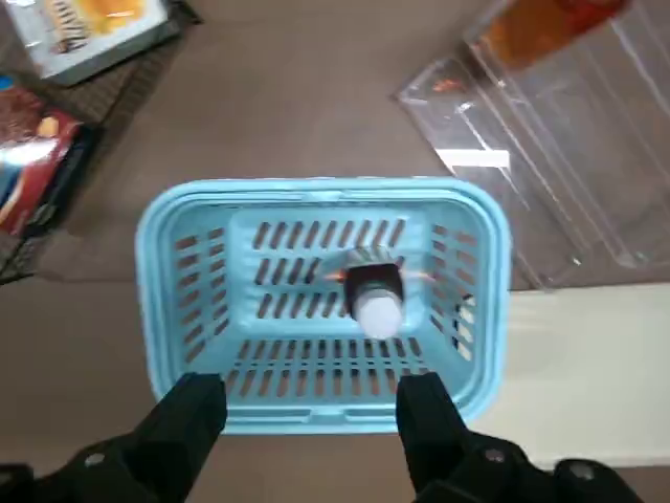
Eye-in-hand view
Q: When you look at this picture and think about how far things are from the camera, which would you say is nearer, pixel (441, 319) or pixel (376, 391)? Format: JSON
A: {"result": "pixel (376, 391)"}
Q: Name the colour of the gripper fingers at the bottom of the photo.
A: Black
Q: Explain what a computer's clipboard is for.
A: It temporarily holds copied or cut data so that it can be pasted elsewhere.
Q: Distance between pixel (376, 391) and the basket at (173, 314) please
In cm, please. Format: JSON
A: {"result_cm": 21.3}
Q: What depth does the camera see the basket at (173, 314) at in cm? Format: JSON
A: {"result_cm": 37.8}
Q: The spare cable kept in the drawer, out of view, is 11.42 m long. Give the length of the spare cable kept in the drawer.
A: 11.42 m
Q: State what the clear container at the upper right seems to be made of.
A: Transparent plastic
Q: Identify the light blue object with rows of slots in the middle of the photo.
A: It is a basket.
